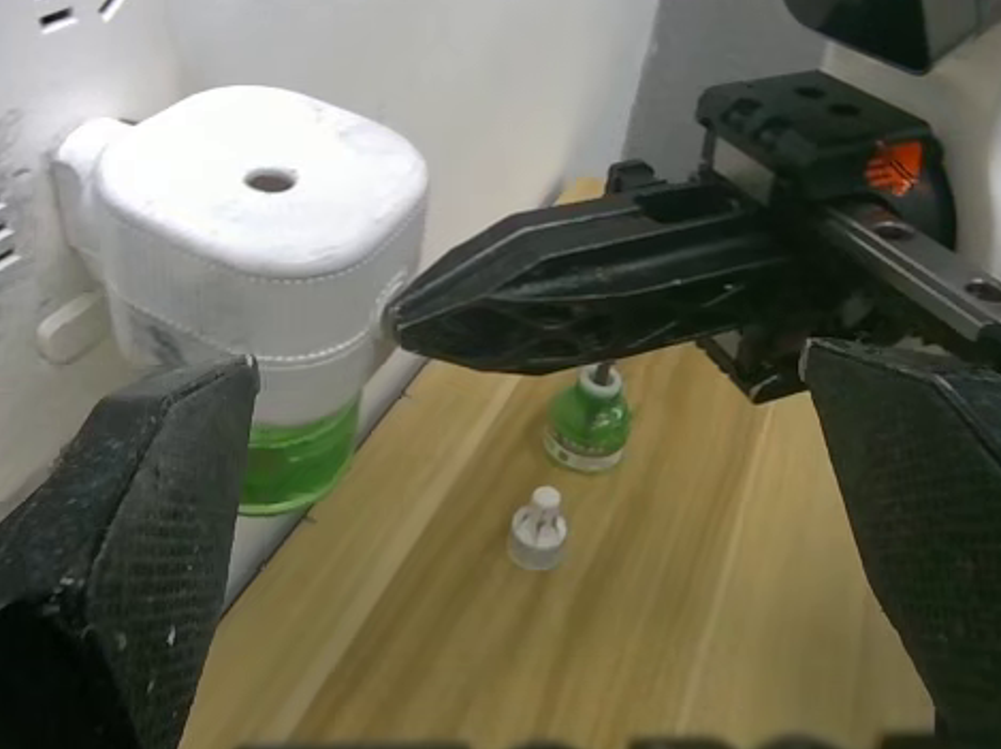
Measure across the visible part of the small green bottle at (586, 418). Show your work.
Real size ≈ 4.2 cm
Endpoints: (547, 418), (630, 418)
Size in the image = 630 − 547 = 83 px
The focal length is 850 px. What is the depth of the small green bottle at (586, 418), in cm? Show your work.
Depth = focal length × real size / size in the image = 850 × 4.2 / 83 = 43.0 cm
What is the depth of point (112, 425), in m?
0.078
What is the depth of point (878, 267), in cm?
13.9
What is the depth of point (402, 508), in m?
0.404
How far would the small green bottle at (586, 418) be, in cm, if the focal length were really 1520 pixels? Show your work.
Depth = focal length × real size / size in the image = 1520 × 4.2 / 83 = 76.9 cm
